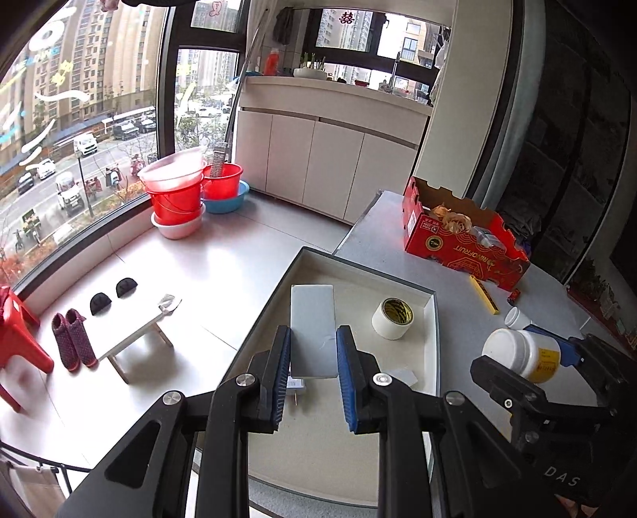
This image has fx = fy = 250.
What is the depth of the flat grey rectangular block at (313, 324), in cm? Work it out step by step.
True size: about 4.9 cm
Endpoints: (313, 284), (313, 379)
Size in the image = 379 - 284 = 95 px
Distance from the camera = focal length * true size / size in the image = 250 * 4.9 / 95 = 12.9 cm
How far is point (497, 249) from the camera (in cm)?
37.5
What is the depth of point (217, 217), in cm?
138.7
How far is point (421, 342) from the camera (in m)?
0.290
